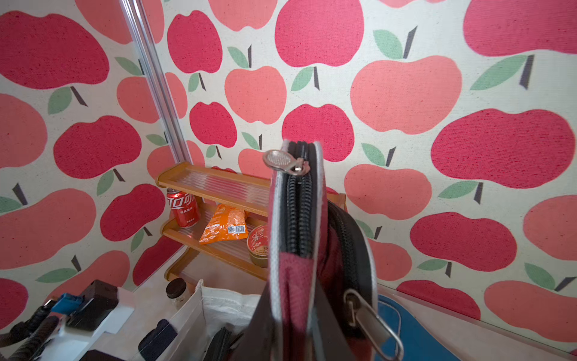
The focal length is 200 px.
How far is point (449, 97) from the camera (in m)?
0.362
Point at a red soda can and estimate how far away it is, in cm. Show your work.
Pixel: (183, 205)
Edge pixels: (178, 190), (191, 226)
Apparent span = √((191 - 178)² + (226 - 190)²) = 38 px
Actual span ≈ 11.0 cm
Depth = focal length · actual span / apparent span = 200 · 11.0 / 38 = 57.9 cm
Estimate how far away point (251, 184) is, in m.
0.519
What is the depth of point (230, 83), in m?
0.551
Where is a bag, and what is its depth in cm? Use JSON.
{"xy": [315, 319], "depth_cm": 6.8}
